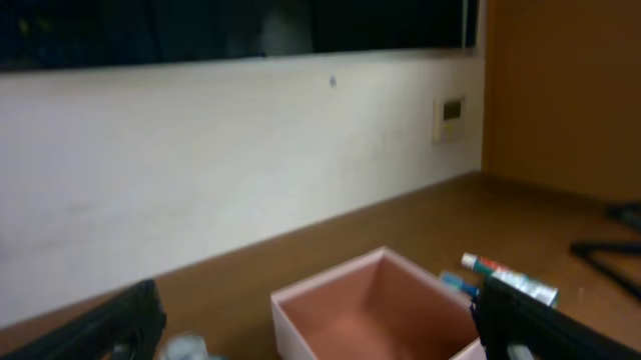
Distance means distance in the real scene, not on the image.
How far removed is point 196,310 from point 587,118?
0.982m

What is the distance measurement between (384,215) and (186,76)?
53.9cm

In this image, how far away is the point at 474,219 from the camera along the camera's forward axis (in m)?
0.764

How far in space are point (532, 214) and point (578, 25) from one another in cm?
47.4

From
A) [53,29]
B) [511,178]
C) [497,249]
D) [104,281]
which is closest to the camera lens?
[53,29]

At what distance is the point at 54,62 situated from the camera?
1.711ft

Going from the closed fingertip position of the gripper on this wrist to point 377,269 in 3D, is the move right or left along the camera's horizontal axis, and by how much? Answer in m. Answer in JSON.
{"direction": "right", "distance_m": 0.085}

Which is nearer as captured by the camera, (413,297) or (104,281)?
(413,297)

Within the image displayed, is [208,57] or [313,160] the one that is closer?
[208,57]

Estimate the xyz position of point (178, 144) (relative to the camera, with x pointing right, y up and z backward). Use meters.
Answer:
(-0.259, 0.066, -0.587)

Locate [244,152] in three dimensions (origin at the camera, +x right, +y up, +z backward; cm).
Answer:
(-15.5, 5.7, -65.8)

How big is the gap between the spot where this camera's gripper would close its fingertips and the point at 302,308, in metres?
0.368

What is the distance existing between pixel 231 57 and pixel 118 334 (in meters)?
0.675

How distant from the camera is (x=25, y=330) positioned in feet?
1.667

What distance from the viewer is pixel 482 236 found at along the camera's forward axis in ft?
2.255

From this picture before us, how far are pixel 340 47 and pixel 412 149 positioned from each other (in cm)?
33.8

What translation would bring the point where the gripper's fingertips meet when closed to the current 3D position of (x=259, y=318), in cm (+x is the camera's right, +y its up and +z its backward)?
(-9.4, -17.9, -40.4)

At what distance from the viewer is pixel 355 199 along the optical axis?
0.852 meters

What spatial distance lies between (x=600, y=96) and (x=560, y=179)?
0.232 metres

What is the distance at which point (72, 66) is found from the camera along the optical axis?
53.6 centimetres

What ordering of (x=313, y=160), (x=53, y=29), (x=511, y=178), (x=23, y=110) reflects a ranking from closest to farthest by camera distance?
(x=23, y=110)
(x=53, y=29)
(x=313, y=160)
(x=511, y=178)

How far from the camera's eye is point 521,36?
0.896 m

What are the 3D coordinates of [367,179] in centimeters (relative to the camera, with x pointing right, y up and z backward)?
(11.9, 0.3, -85.4)

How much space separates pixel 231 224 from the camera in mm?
687

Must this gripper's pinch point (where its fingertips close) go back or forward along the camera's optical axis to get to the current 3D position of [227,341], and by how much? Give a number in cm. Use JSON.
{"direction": "forward", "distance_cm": 36.5}

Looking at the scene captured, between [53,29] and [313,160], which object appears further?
[313,160]

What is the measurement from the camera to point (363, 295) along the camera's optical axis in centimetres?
49.7
